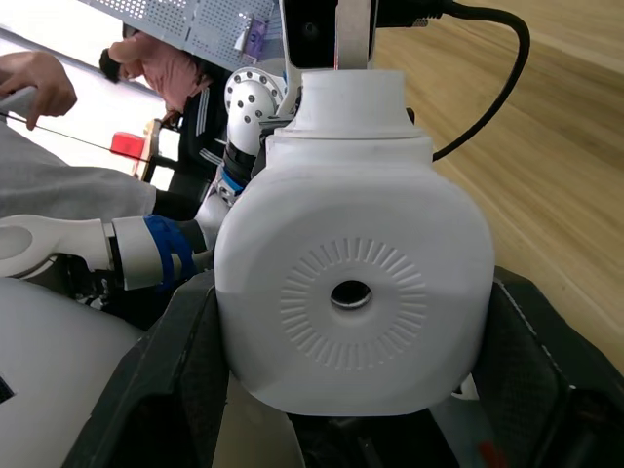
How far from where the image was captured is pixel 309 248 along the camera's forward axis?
2.89 inches

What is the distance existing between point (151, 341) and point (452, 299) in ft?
0.185

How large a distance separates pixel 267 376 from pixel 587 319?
0.965ft

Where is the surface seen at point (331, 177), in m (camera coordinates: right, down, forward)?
(0.004, -0.010, 0.071)

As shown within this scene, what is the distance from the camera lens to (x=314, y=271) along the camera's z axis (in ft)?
0.248

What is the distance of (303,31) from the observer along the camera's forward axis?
0.616ft

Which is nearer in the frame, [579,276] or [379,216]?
[379,216]

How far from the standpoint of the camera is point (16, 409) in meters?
0.182

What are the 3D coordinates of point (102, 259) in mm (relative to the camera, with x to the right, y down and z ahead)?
(-173, 21, 315)

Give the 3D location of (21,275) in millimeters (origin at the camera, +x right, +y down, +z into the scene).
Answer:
(-206, 29, 269)

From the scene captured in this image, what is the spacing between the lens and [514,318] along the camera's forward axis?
0.230ft

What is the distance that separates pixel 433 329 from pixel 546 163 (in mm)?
323

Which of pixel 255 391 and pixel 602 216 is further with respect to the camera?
pixel 602 216

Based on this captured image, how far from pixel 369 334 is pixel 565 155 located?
0.327 meters

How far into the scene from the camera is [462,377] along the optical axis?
0.083 m

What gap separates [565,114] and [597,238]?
114mm

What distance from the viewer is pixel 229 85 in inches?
13.31

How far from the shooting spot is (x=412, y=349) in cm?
8.0

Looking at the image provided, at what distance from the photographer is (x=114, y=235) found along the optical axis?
0.326 m

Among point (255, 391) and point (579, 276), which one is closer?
point (255, 391)
